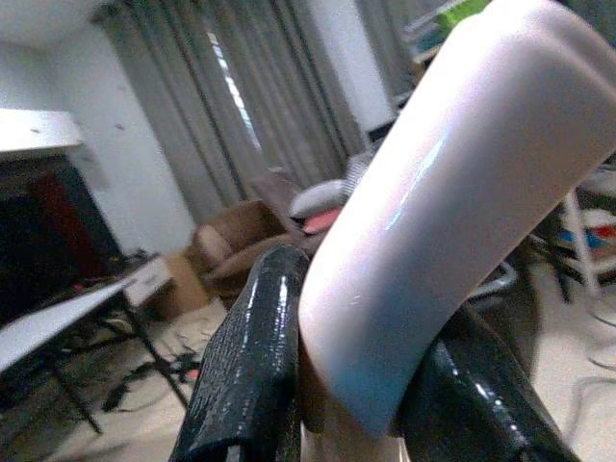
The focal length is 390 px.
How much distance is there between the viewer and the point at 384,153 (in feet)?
0.209

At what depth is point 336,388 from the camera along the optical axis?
6.4 centimetres

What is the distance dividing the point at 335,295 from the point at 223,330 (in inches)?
0.77

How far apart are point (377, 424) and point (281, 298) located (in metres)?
0.027

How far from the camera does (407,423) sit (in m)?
0.065

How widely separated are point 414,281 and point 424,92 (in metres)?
0.030

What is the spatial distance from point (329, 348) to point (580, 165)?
0.048 metres

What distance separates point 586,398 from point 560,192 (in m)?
1.106

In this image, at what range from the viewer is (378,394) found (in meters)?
0.063

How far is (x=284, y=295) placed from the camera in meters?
0.070

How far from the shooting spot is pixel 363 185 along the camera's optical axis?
0.065 meters

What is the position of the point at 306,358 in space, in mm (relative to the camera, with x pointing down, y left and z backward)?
(22, 0, -65)

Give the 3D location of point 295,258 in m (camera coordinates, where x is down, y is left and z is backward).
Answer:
(0.007, 0.003, -0.083)

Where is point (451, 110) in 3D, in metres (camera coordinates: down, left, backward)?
(-0.017, -0.021, -0.058)

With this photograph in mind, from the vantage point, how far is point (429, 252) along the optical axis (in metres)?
0.057

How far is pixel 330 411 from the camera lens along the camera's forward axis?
66 mm

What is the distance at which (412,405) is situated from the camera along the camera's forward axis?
63 millimetres
